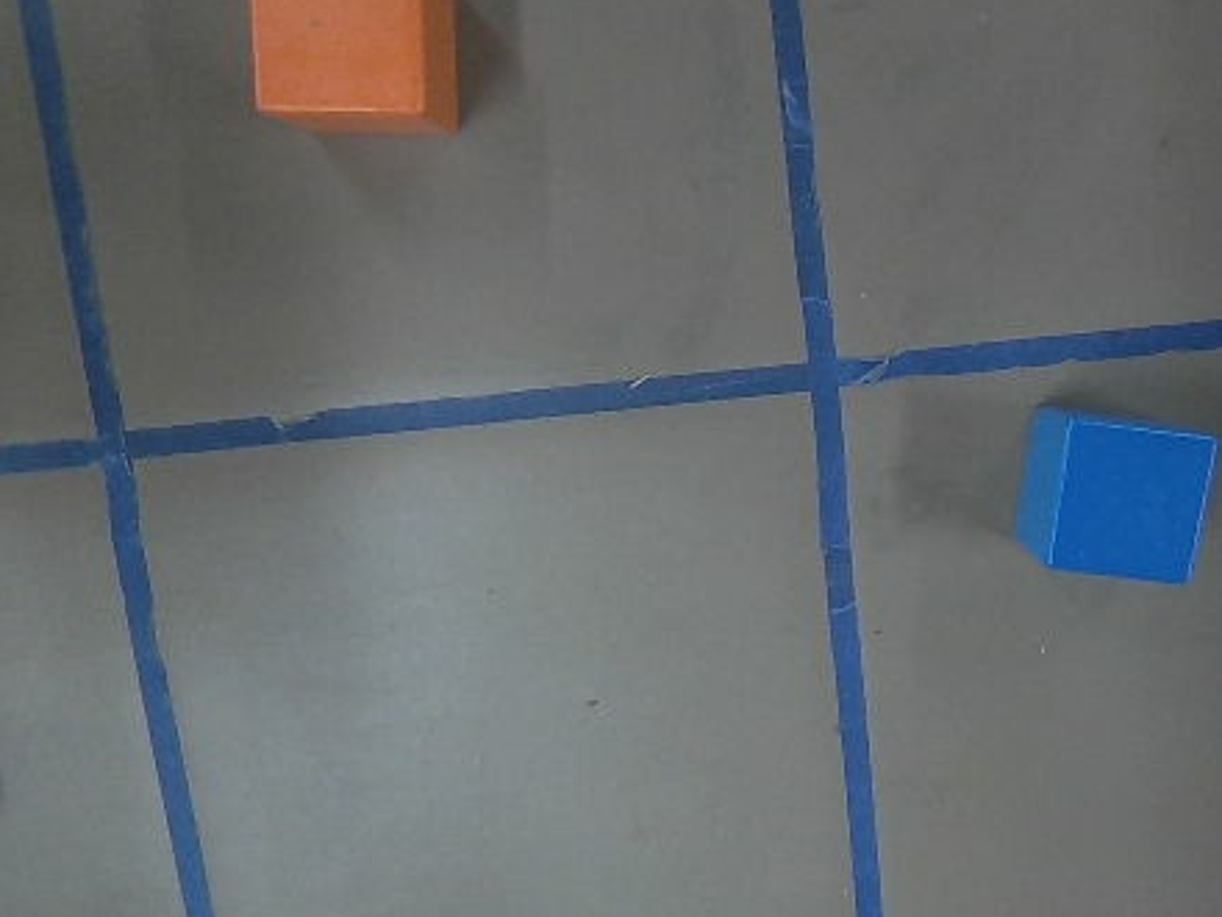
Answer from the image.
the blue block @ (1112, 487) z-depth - 41.2 centimeters
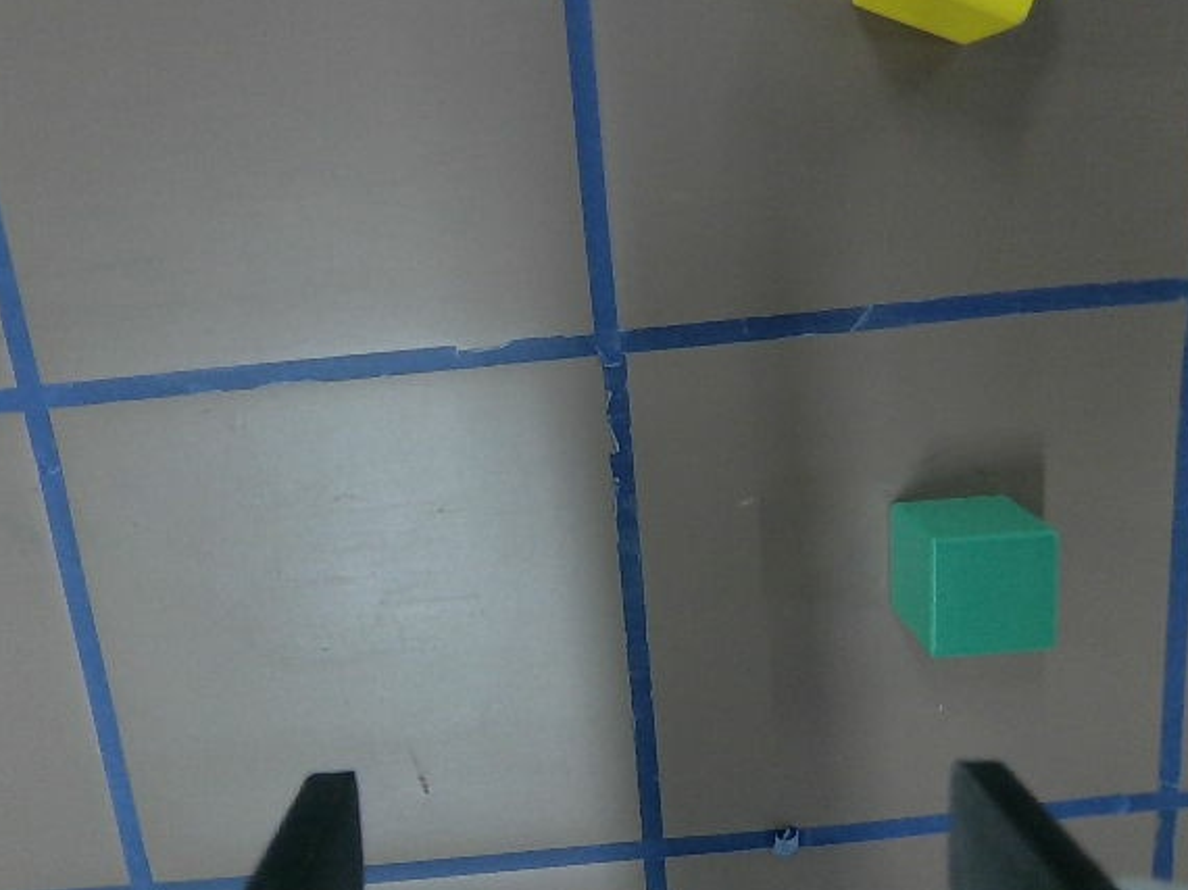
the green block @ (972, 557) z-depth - 36.6 centimeters
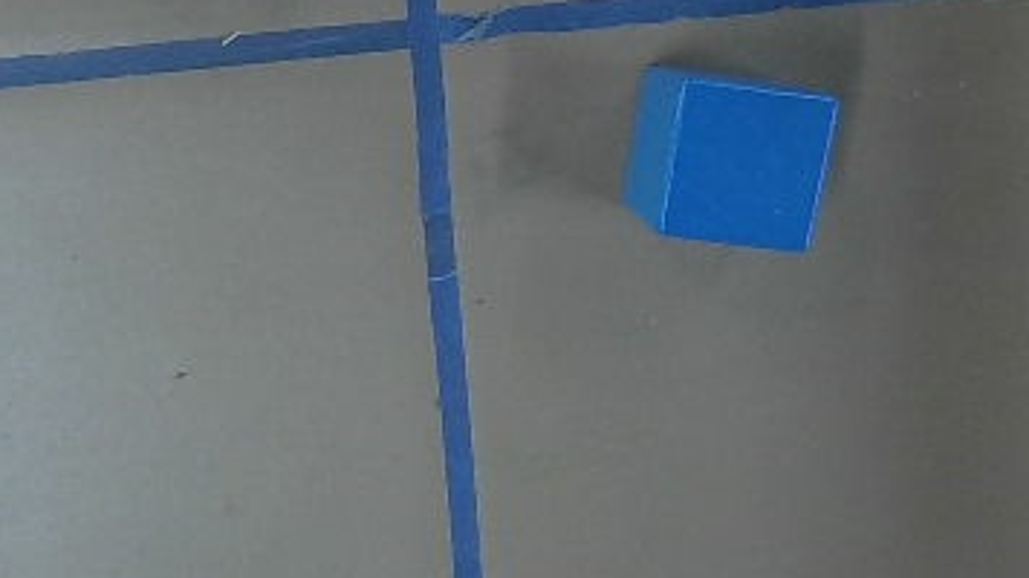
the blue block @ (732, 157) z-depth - 40.9 centimeters
